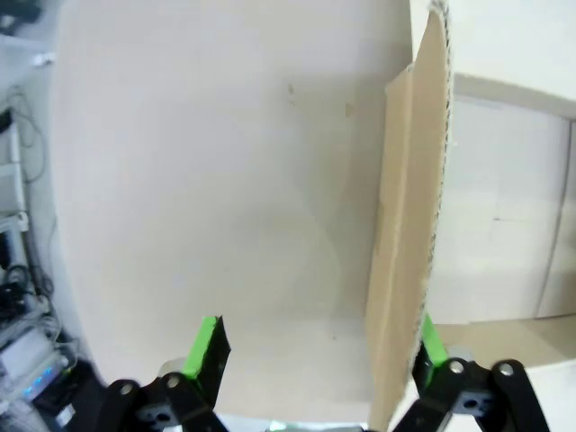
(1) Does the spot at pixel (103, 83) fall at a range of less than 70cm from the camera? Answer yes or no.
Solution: Yes.
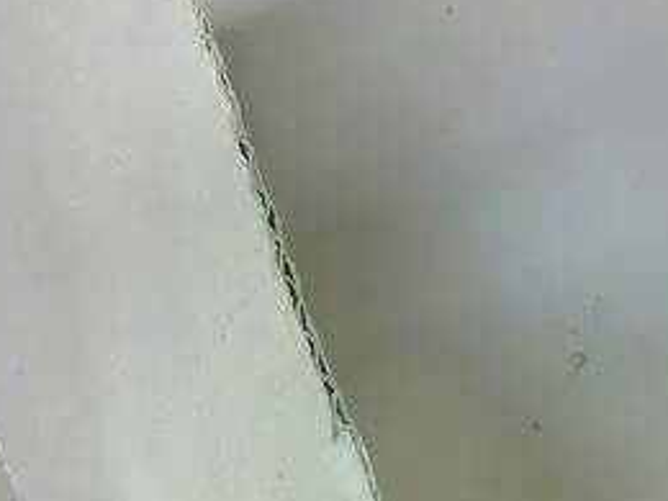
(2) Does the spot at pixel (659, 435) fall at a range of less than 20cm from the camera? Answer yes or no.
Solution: No.
